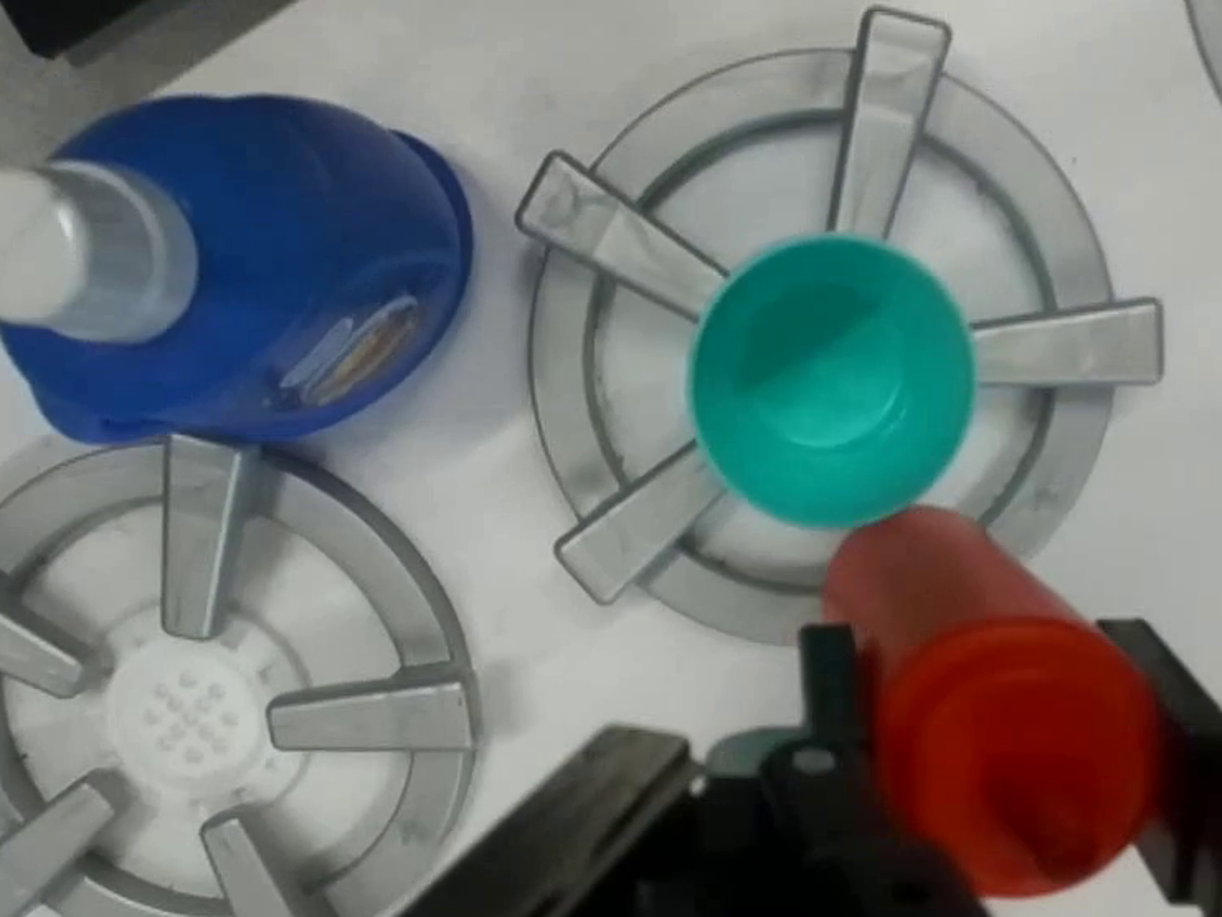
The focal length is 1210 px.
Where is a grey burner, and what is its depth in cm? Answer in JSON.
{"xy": [190, 665], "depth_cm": 28.6}
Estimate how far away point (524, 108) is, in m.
0.267
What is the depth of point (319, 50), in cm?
26.6
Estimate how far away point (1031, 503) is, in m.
0.271
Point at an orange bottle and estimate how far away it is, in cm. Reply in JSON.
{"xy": [1013, 706], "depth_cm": 14.4}
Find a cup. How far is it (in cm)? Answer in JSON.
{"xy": [829, 370], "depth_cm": 20.9}
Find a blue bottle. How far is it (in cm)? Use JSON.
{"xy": [213, 268], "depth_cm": 18.0}
